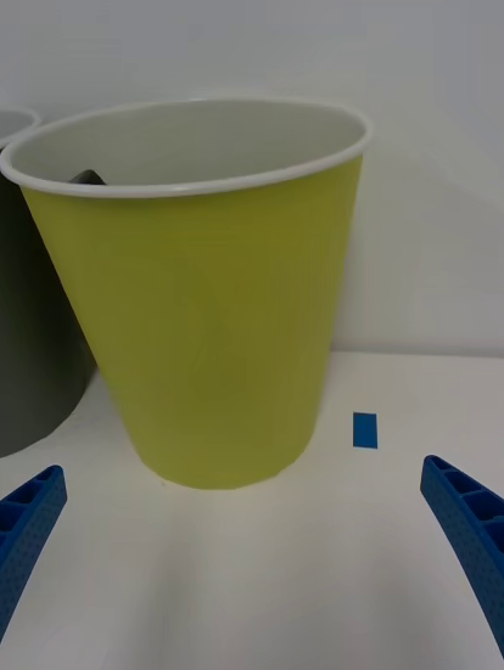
(1) Find the depth of the light green bin near (216, 311). (in cm)
Solution: 24.1 centimetres
(2) What is the depth value of the gray bin near (9, 311)? (in cm)
Solution: 32.3 centimetres
(3) Point (234, 151) or point (78, 310): which one is nearer the camera?
Solution: point (78, 310)
(4) Compute the depth of point (283, 77) in camera coordinates. (in cm)
Solution: 33.7 centimetres
(5) From the camera's point of view, is point (238, 26) more than 50 centimetres away?
Solution: no
(6) How far is point (323, 344) from where the picture was taken? (in cm)
Solution: 31.2 centimetres
